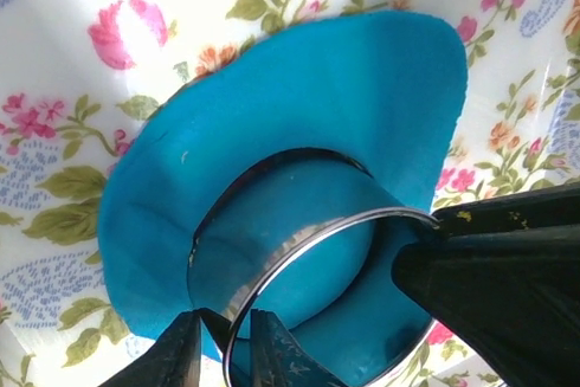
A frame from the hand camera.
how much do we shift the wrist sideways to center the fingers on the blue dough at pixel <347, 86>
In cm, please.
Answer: right by 3
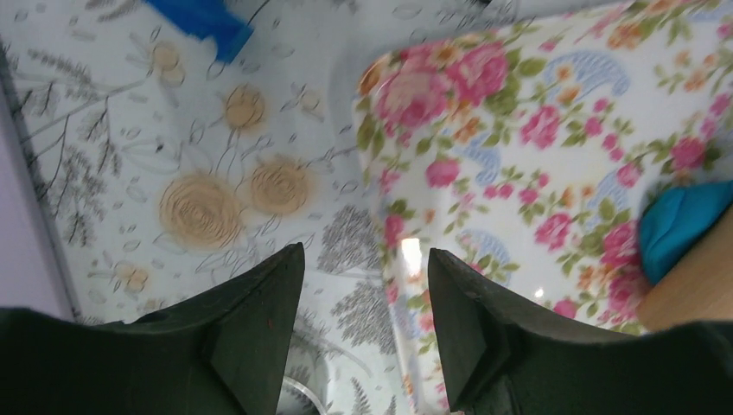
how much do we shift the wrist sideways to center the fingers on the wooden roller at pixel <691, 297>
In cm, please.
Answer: right by 15
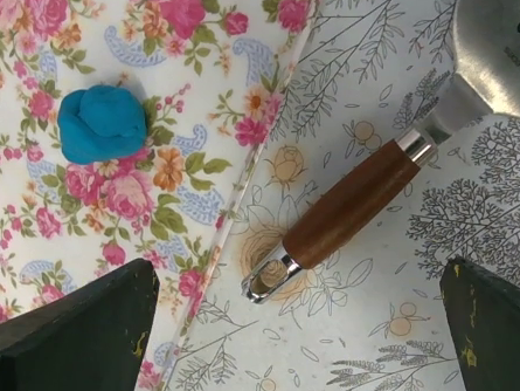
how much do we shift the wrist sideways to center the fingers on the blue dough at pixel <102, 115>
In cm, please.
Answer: left by 10
